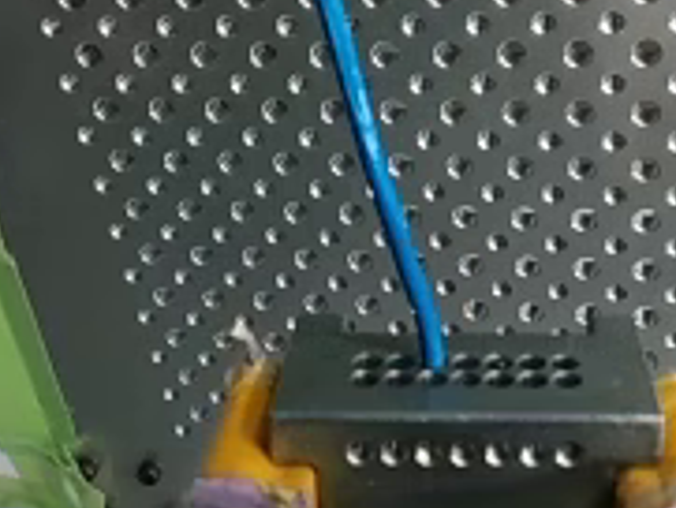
Q: What's the camera depth reading for the spot at pixel 84,162 in centimeters? Round it.
A: I'd estimate 40 centimeters.
Q: What is the depth separation between the spot at pixel 457,147 and the spot at pixel 158,356, the farther of the two in centimeters? Round it.
A: 10 centimeters farther.
Q: Could you tell me how far apart the spot at pixel 158,356 and the grey perforated connector block at 461,416 really are in centimeters? Round it.
A: 35 centimeters
Q: The grey perforated connector block at 461,416 vs the spot at pixel 595,248: is the first one farther from the camera? Return a boolean.
A: false
